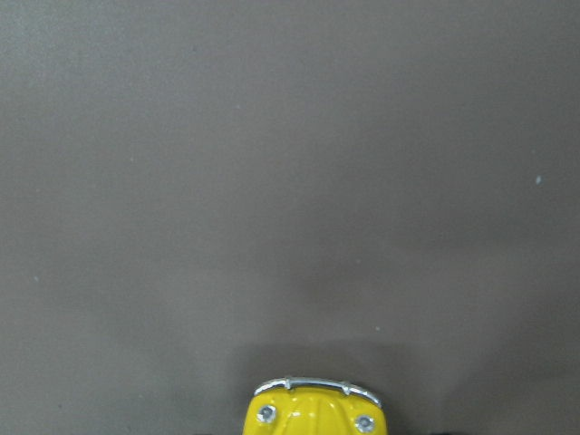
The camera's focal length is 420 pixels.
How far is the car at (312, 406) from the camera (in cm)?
13.9
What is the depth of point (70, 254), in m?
0.157
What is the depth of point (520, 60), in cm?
13.5
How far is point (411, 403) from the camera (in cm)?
14.9
